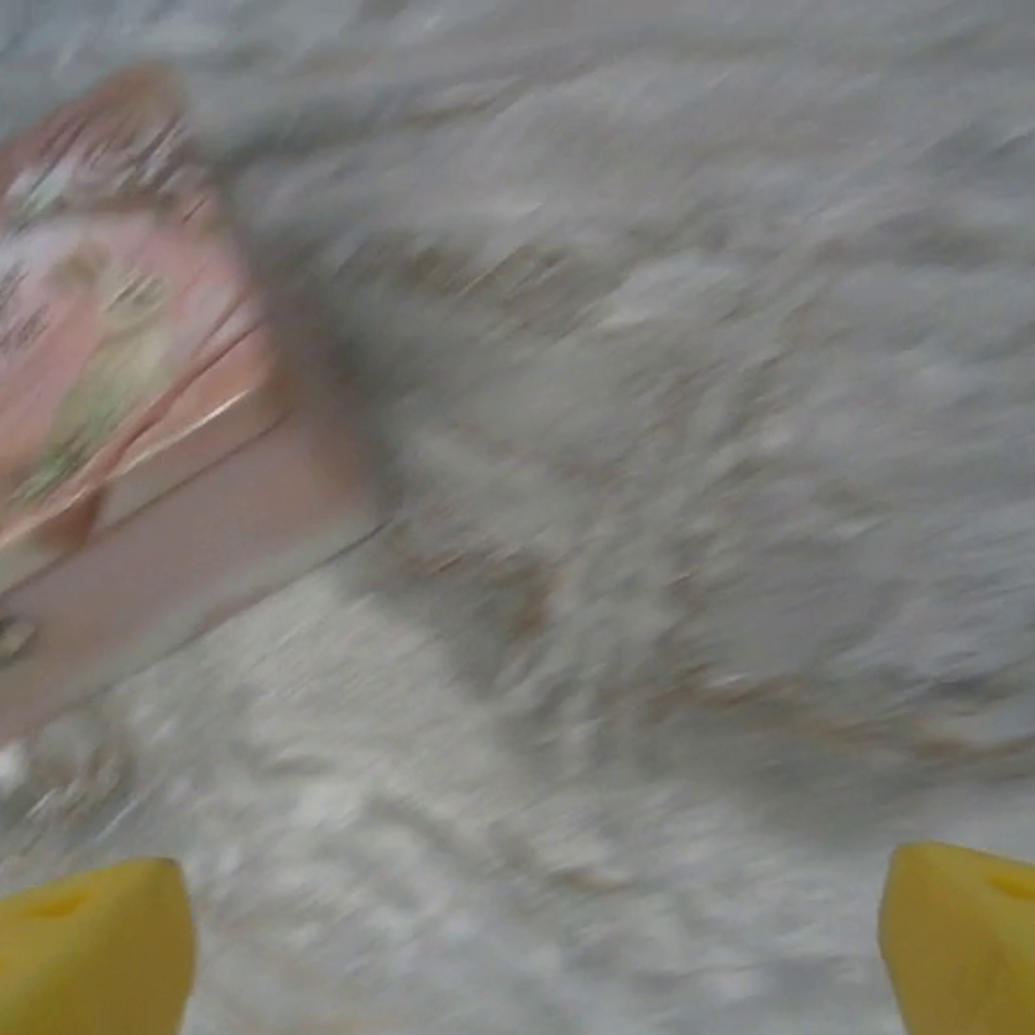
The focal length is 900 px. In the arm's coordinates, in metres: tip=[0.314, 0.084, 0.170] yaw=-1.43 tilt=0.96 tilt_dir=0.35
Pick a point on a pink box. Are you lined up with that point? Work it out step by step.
Pink box: at (70, 443)
Going straight down, the gripper lands at: (715, 969)
Error right in the picture ≈ -0.152 m
Error up in the picture ≈ 0.134 m
Picture right, in the arm's axes = (cos(yaw), sin(yaw)) = (cos(-1.43), sin(-1.43)) = (0.140, -0.990)
Picture up, in the arm's axes = (-sin(yaw), cos(yaw)) = (0.990, 0.140)
Move = error right × picture right + error up × picture up = -0.152 × (0.140, -0.990) + 0.134 × (0.990, 0.140) = (0.111, 0.169) m
Target = tip + move = (0.314, 0.084) + (0.111, 0.169) = (0.425, 0.253) m
Distance to move = √(0.111² + 0.169²) = 0.202 m
Lined up (within 0.02 m)? 0.202 ≥ 0.02, so no
